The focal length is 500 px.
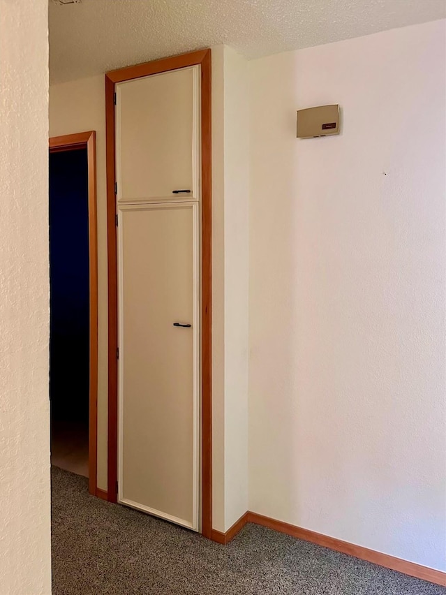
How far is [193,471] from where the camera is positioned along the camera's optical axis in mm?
2491

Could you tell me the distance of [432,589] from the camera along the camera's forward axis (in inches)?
82.1

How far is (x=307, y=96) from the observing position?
2.30 metres

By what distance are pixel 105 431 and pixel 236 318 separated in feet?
3.45

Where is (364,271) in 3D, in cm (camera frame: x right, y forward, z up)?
(63, 223, 12)

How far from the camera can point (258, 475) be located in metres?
2.56

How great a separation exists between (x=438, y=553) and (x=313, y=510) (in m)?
0.56

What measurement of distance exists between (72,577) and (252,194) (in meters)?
1.92

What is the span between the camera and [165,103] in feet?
8.03

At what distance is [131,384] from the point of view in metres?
2.69

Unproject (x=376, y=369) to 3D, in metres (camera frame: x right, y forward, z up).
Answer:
(0.68, 2.23, -0.32)

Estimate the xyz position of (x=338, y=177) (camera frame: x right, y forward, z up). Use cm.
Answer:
(52, 226, 54)

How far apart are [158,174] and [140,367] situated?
1.00m

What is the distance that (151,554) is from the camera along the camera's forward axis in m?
2.31

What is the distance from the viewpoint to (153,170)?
2521 mm

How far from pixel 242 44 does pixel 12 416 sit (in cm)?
201

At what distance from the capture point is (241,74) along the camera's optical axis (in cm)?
240

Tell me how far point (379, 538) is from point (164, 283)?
1.55 meters
